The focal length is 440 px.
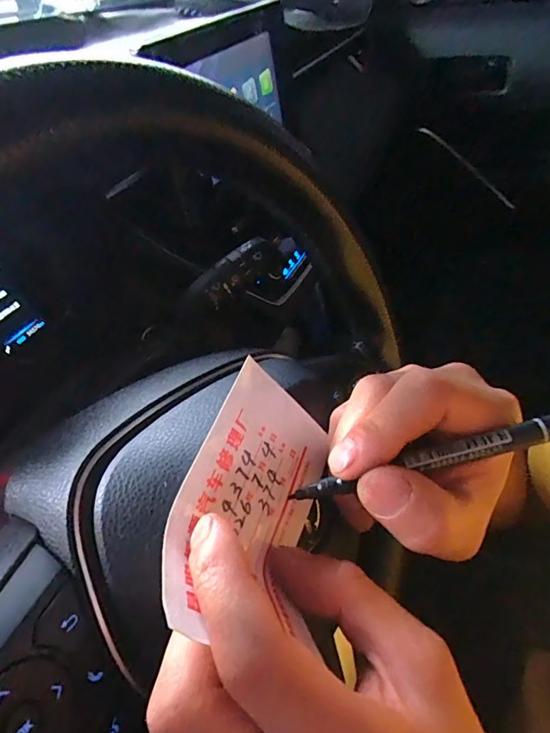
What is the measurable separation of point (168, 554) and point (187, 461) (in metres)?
0.034

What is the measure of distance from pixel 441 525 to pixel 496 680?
335 millimetres

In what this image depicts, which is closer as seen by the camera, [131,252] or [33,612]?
[33,612]

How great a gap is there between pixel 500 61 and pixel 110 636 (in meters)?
1.098

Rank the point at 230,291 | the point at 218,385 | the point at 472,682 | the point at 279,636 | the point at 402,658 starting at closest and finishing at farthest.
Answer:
the point at 279,636, the point at 402,658, the point at 218,385, the point at 230,291, the point at 472,682

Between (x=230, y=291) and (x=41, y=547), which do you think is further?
(x=230, y=291)

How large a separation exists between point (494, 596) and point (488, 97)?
3.260ft

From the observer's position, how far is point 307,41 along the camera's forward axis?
2.149 ft

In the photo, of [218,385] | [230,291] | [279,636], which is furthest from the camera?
[230,291]

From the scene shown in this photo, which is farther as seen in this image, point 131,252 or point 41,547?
point 131,252

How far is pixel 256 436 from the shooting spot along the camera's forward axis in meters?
0.177

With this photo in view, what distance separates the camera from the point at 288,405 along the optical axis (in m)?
0.192

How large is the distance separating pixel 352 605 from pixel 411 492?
46 millimetres

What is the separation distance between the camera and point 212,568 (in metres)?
0.127

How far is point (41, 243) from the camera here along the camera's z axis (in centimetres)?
39.2

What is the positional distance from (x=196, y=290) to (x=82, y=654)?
236mm

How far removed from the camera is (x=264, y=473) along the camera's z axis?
0.578ft

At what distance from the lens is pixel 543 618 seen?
1.434ft

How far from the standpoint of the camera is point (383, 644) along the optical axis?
0.148 m

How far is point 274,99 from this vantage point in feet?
1.709

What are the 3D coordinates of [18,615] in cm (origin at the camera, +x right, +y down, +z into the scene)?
(-7.7, 7.4, 13.0)

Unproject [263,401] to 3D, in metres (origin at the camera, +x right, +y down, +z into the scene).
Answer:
(-0.005, 0.015, 0.182)

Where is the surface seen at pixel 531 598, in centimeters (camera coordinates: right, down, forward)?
(26.5, 23.9, 45.1)
